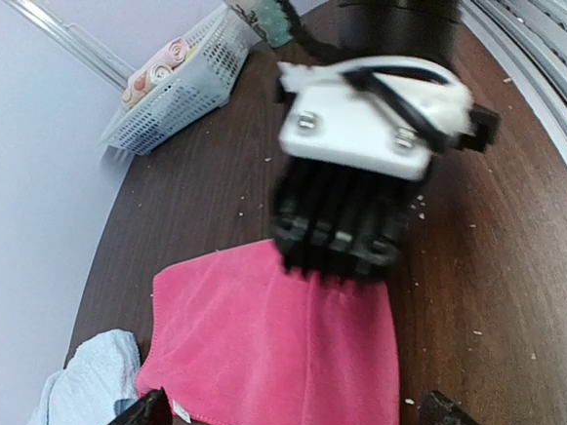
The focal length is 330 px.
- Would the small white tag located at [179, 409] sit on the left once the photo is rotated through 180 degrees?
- no
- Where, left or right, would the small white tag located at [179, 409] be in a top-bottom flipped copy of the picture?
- left
